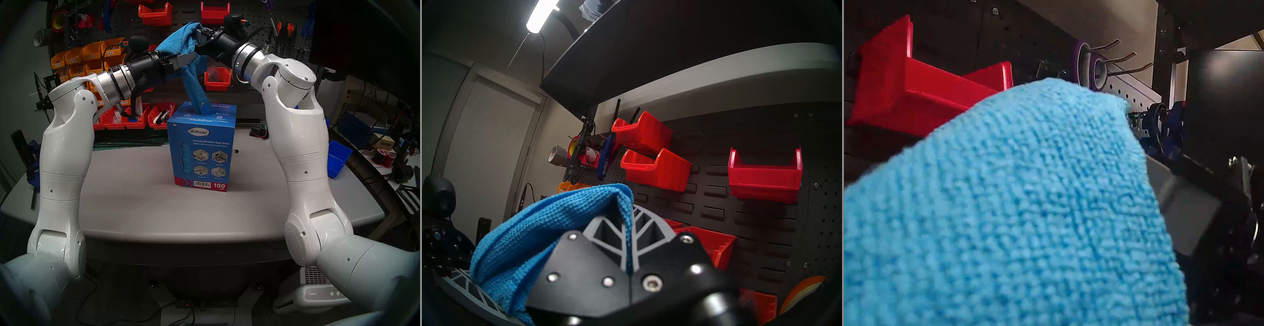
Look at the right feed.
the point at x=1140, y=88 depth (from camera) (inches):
31
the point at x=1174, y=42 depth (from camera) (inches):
35
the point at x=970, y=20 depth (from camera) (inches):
20
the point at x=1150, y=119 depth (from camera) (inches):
28
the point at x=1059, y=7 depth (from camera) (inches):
31
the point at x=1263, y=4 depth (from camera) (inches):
28
